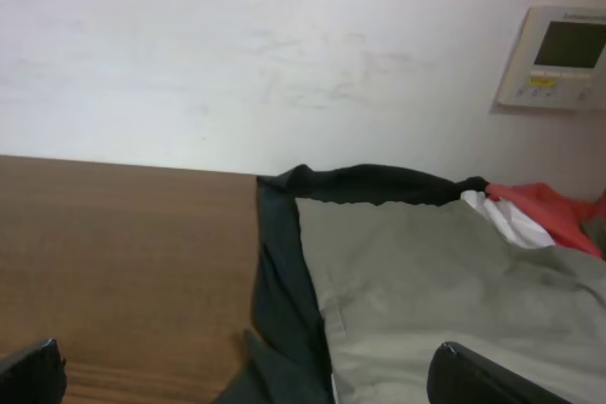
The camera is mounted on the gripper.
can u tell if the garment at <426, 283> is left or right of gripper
right
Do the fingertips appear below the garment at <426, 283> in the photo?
yes
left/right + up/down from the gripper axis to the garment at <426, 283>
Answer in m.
right: 0.176, down: 0.150
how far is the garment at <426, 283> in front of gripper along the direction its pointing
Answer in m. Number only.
0.256
